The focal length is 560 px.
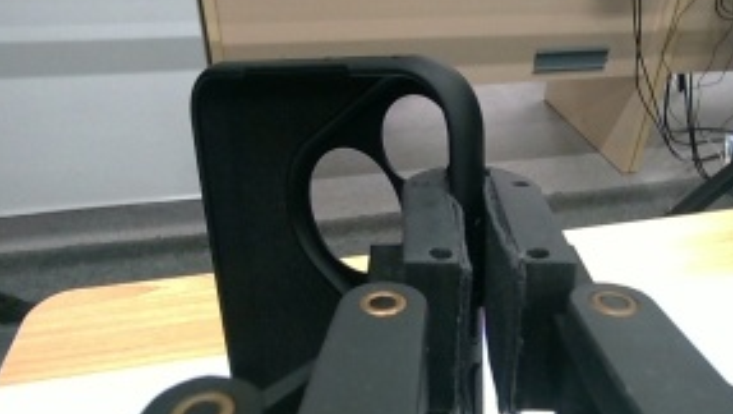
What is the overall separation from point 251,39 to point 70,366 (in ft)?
3.439

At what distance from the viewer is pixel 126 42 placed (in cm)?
120.9

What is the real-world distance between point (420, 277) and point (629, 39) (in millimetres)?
1591

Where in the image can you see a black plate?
[287,210]

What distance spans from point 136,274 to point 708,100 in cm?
170.3

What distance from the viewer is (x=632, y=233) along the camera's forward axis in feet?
1.488

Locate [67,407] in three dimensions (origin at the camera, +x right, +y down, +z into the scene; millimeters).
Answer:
(-155, 104, 306)

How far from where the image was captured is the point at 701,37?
1.458m

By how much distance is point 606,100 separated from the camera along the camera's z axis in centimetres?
173.0

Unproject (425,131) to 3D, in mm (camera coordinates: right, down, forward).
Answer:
(205, -260, 1888)

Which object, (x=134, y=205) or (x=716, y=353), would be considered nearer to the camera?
(x=716, y=353)

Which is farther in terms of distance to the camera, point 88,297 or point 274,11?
point 274,11

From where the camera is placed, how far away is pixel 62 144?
52.04 inches

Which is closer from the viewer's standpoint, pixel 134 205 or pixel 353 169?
pixel 134 205

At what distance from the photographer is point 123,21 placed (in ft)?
3.890

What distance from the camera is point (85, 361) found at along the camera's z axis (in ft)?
1.166

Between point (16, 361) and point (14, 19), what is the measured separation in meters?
1.051

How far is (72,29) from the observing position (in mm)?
1179
